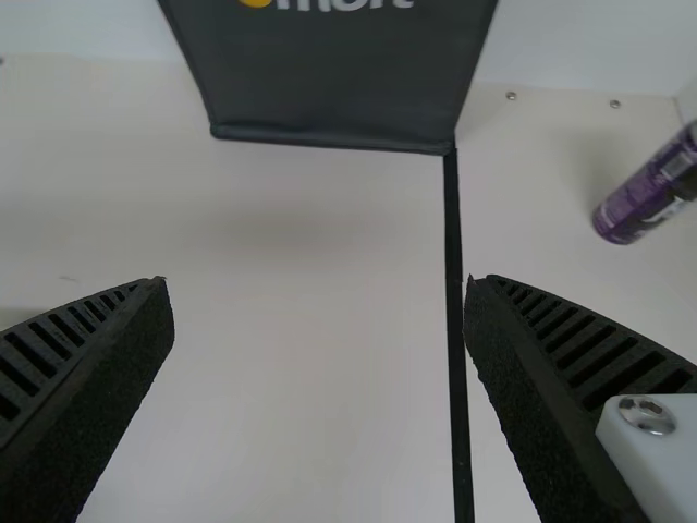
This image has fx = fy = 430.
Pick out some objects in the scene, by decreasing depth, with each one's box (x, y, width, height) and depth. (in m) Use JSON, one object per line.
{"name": "black fabric bag", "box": [159, 0, 337, 155], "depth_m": 0.425}
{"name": "purple can", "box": [592, 121, 105, 124], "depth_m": 0.387}

